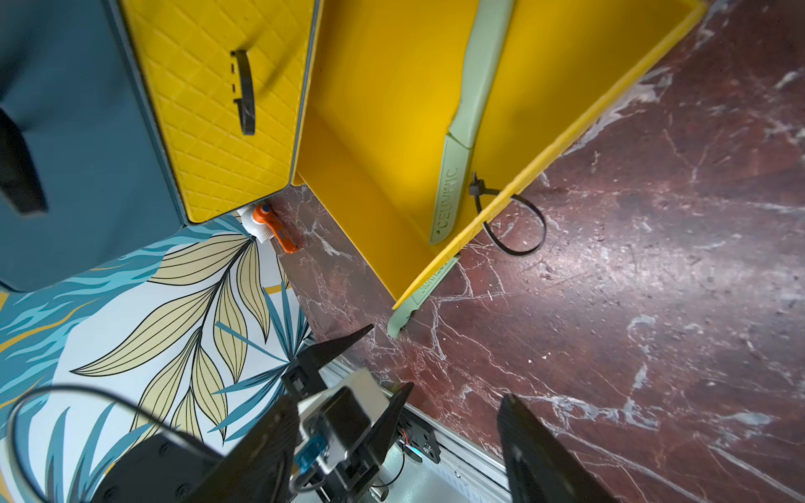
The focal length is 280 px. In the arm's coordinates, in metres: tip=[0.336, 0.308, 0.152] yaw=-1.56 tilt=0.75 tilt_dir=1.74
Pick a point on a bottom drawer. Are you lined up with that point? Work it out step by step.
Bottom drawer: at (382, 208)
Going straight down, the gripper lands at: (546, 240)
Error right in the image ≈ -0.124 m
Error up in the image ≈ -0.011 m, ignoring height (the point only appears above the landing spot because of the viewpoint)
Image right, in the arm's axes = (cos(yaw), sin(yaw)) = (cos(-1.56), sin(-1.56)) = (0.011, -1.000)
Image up, in the arm's axes = (-sin(yaw), cos(yaw)) = (1.000, 0.011)
Move = error right × image right + error up × image up = -0.124 × (0.011, -1.000) + (-0.011) × (1.000, 0.011) = (-0.012, 0.124) m
Target = tip + move = (0.336, 0.308) + (-0.012, 0.124) = (0.324, 0.432) m
Length of the move = √((-0.012)² + 0.124²) = 0.125 m
Lined up (within 0.02 m)? 0.125 ≥ 0.02, so no
